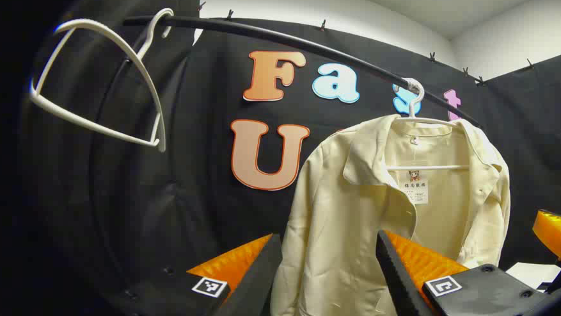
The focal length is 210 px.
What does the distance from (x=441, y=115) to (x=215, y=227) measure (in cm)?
123.1

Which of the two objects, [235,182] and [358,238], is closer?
[358,238]

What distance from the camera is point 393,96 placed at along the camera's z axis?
82.3cm

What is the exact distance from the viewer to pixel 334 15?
1351 millimetres

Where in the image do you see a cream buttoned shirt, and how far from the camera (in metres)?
(361, 215), 0.313 metres

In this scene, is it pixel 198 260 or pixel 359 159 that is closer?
pixel 359 159

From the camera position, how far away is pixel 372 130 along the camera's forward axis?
0.313 m

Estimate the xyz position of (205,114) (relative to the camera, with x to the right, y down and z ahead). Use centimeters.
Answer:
(-35.5, -21.3, 87.8)

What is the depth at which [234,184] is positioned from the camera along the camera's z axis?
84.9cm

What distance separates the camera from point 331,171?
1.112ft

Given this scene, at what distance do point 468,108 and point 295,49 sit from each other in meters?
1.062

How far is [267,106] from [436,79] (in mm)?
963

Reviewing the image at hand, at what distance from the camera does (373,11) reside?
1.398m

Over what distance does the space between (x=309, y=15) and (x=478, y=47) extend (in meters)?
1.970

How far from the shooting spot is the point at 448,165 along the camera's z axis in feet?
0.918

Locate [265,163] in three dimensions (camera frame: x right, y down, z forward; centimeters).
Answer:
(-6.2, 2.8, 84.6)

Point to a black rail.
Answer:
(304,44)

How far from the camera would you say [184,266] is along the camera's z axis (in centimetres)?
71.0

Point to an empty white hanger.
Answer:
(105, 81)

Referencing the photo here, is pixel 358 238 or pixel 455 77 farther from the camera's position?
pixel 455 77
